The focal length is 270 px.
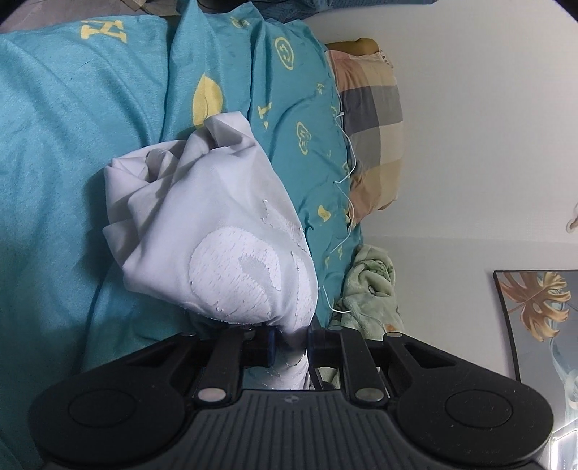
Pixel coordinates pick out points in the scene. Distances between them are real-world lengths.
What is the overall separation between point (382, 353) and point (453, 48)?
1.418m

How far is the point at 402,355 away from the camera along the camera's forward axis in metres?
0.079

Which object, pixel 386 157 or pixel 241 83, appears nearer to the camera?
pixel 241 83

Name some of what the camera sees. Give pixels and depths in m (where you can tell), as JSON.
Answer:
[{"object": "teal bedspread", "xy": [72, 145], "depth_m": 0.120}, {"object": "checked pillow", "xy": [372, 119], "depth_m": 0.941}, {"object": "green blanket", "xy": [369, 289]}, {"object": "bunched white garment", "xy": [217, 231]}]

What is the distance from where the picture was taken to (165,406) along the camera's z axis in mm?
51

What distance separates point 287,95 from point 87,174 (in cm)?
40.9

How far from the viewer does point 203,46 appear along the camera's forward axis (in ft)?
0.728

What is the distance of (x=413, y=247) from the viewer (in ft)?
4.866

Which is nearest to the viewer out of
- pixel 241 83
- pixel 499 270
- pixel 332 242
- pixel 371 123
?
pixel 241 83

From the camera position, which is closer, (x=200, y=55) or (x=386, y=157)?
(x=200, y=55)

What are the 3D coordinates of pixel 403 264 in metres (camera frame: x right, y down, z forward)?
(0.616, 0.069, 1.400)

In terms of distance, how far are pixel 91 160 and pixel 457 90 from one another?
4.654 feet

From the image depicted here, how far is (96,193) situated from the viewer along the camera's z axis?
0.143 metres

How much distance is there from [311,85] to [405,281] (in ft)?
3.512

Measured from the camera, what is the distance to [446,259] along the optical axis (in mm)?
1341

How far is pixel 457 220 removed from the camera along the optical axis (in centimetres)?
136.5

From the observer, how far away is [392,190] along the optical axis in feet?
3.993

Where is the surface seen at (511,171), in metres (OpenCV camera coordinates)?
(1.207, -0.442, 1.062)
